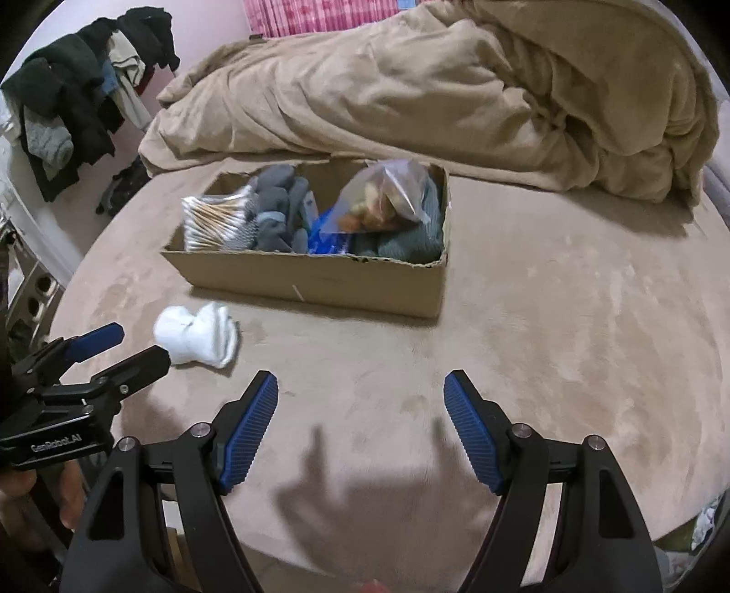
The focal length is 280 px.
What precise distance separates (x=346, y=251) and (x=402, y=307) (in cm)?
6.0

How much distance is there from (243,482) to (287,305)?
15.2 cm

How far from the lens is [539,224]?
269 millimetres

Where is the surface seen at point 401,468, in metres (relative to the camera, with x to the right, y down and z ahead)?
(0.026, 0.110, 0.159)

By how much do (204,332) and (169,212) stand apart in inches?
12.95

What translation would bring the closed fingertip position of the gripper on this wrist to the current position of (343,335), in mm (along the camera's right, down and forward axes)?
(-14, -9, 87)

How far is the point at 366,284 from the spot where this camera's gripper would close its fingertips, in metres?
0.078

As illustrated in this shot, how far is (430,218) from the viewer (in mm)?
182

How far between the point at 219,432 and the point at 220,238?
216 millimetres

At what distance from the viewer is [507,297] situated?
219 mm

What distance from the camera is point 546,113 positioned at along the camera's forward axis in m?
0.267

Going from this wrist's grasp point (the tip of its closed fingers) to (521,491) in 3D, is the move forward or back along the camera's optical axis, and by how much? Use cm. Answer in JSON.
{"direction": "back", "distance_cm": 8.0}

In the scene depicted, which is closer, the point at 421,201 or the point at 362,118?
the point at 421,201

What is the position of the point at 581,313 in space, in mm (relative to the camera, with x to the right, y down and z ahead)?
(199, 13, 197)

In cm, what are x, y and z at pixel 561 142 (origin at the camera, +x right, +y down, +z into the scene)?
(28.6, -22.4, 27.8)

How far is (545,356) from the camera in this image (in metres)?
0.182

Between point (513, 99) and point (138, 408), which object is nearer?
point (138, 408)

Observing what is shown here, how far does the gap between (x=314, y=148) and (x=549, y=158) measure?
1.135ft

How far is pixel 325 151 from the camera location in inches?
14.70

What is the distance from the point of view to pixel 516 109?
24.7cm

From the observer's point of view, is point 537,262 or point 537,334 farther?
point 537,262

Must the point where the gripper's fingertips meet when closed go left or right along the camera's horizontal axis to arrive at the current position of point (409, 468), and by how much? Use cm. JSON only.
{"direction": "right", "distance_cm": 3.1}

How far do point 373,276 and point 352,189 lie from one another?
0.070 metres

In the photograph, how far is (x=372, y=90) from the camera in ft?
0.954

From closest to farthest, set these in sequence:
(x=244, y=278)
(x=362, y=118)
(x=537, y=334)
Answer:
1. (x=537, y=334)
2. (x=244, y=278)
3. (x=362, y=118)

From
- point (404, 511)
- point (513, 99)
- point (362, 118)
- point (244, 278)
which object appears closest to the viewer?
point (404, 511)

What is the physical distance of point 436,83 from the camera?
0.819 ft
